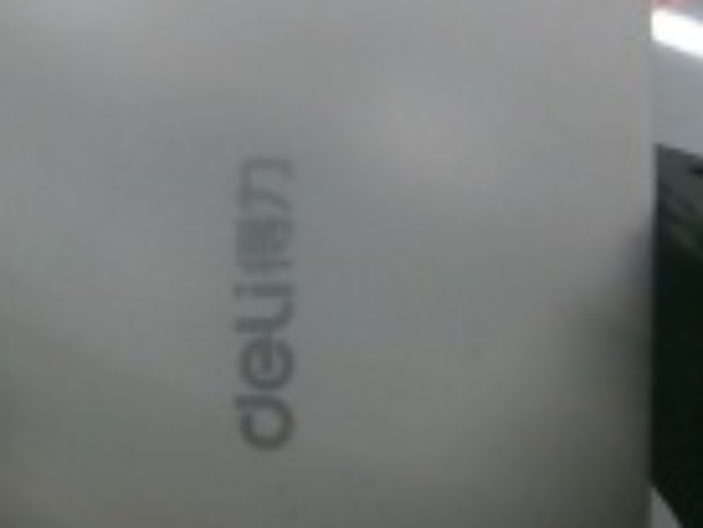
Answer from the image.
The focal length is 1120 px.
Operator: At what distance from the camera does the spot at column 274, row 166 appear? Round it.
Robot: 0.08m.
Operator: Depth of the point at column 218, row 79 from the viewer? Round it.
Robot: 0.08m.
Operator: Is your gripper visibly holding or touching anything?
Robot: Not that can be seen
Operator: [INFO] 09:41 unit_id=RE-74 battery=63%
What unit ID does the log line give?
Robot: The log line gives the unit ID as RE-74.
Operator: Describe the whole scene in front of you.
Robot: A plain grey surface fills most of the view, with the deli brand name and Chinese characters printed on it in darker grey, turned sideways. Along the right edge there is a dark object and a bright white strip near the top corner. The picture is blurry.
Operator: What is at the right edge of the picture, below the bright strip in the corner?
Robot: A dark, blackish object, partly in view
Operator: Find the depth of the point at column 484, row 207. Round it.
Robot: 0.09m.
